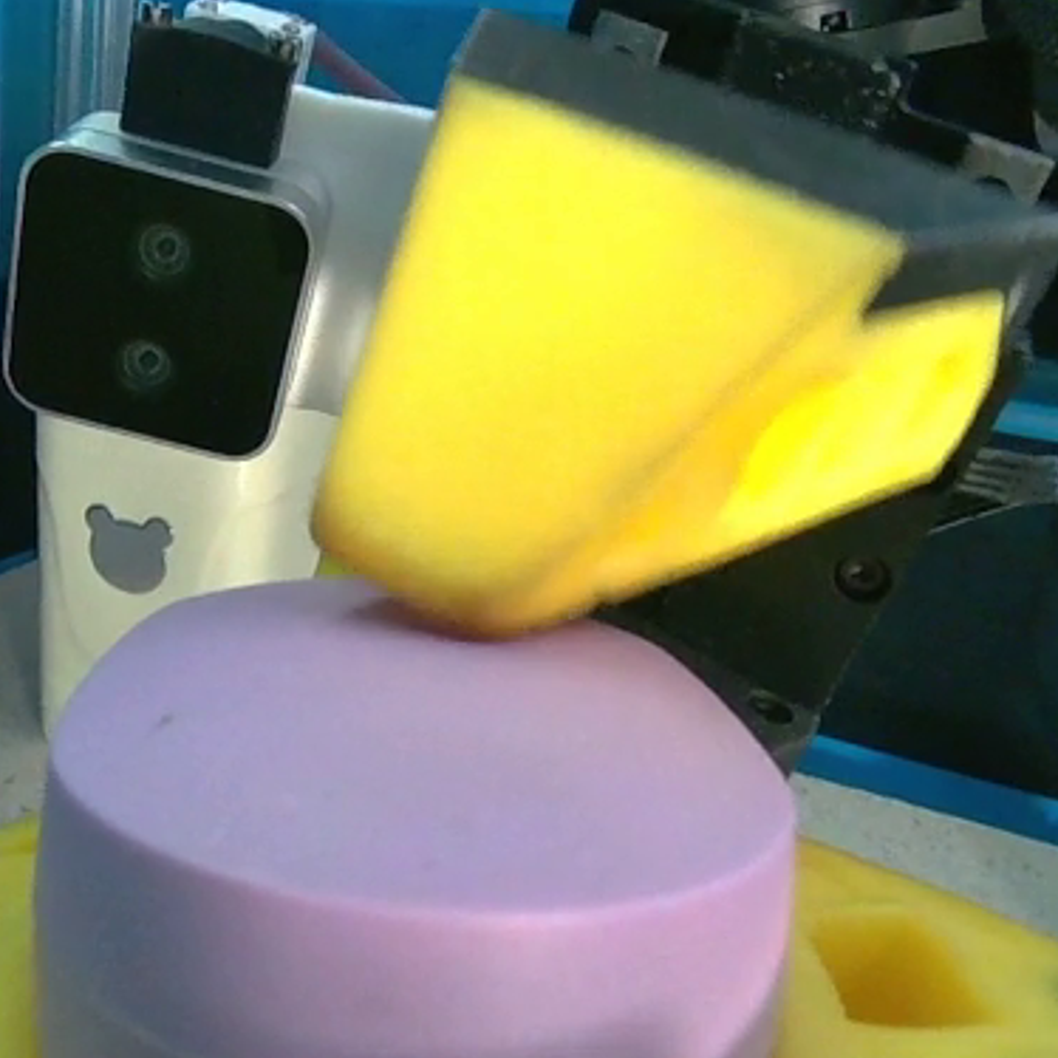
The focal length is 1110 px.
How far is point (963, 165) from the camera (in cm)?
12.3
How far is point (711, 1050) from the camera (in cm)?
4.8
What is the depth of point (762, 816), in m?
0.06
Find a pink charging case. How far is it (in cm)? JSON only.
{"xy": [383, 878], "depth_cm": 4.4}
